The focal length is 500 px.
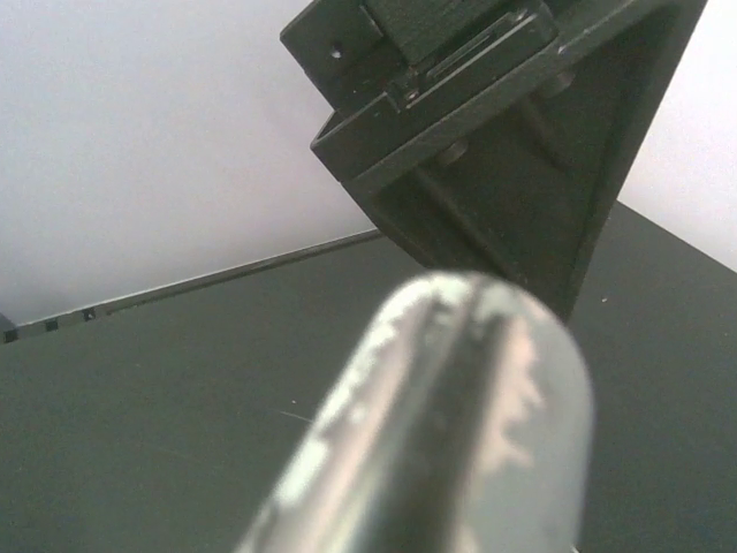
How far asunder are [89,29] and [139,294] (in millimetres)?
239

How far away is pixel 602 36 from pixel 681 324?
1.606 feet

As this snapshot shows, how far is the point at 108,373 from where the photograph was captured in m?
0.390

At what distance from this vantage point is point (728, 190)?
559 mm

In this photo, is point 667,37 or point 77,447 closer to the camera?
point 667,37

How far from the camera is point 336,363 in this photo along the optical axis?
41.2cm

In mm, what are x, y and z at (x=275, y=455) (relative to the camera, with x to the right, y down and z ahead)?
(-63, 123, 345)

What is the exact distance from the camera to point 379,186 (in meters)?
0.089

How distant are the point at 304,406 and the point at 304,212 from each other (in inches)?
10.49

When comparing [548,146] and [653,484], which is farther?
[653,484]

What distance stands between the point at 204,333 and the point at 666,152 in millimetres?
587

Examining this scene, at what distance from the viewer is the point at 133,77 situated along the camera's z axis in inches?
16.39

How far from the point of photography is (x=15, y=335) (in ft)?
1.459

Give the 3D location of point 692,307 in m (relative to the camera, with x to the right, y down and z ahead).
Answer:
(0.335, 0.032, 0.494)

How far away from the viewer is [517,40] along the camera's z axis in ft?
0.248

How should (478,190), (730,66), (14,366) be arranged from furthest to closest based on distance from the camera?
(730,66) → (14,366) → (478,190)

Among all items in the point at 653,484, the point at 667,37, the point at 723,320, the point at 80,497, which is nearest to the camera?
the point at 667,37

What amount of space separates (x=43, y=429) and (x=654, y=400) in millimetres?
462

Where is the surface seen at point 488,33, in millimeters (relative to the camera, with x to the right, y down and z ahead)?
(19, -39, 79)

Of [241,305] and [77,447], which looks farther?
[241,305]

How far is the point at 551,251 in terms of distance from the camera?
0.114m

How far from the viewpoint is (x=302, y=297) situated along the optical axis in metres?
0.471

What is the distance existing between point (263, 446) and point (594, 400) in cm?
26.2
